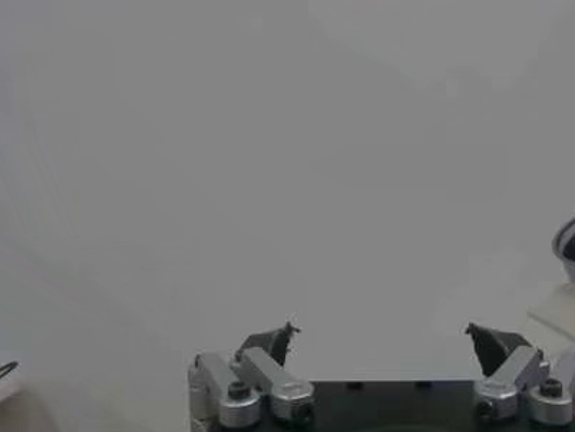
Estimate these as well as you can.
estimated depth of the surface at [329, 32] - 0.601 meters.
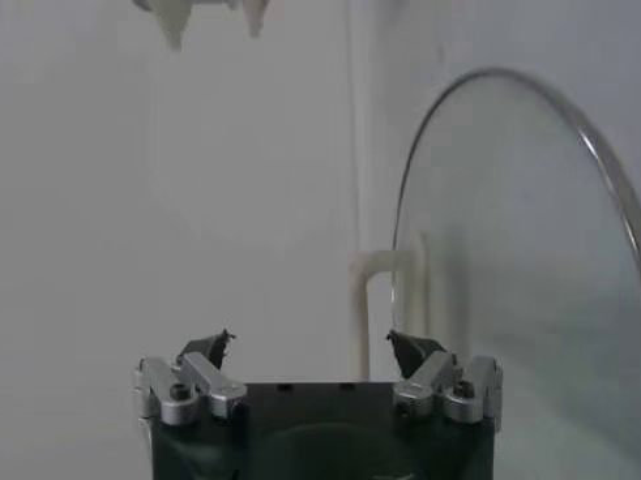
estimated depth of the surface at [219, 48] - 0.592 meters.
